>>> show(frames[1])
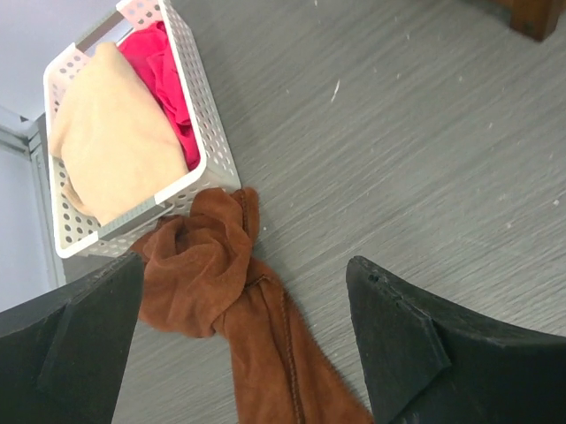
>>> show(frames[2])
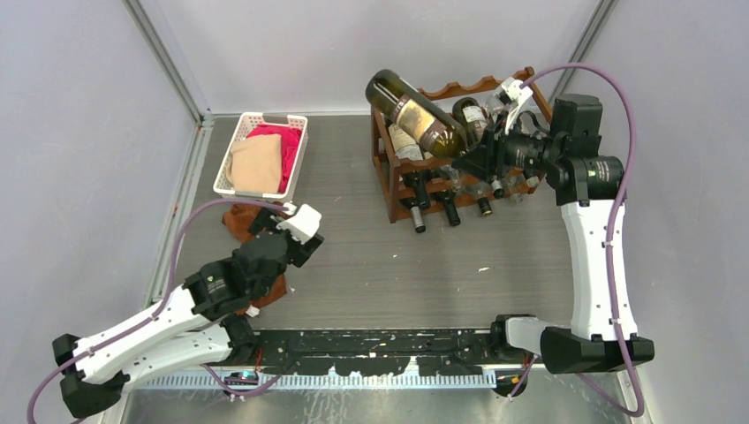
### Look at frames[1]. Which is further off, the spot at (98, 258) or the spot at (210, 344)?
spot at (98, 258)

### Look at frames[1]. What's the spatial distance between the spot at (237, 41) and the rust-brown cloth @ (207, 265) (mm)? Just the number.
301

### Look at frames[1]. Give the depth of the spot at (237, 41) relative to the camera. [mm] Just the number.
477

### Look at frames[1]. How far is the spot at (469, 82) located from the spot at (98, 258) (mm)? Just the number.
464

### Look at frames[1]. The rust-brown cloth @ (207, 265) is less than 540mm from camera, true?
yes

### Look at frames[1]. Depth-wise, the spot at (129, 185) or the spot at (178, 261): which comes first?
spot at (178, 261)

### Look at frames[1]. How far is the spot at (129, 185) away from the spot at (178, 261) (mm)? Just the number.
110

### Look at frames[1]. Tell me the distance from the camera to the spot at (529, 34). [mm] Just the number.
332

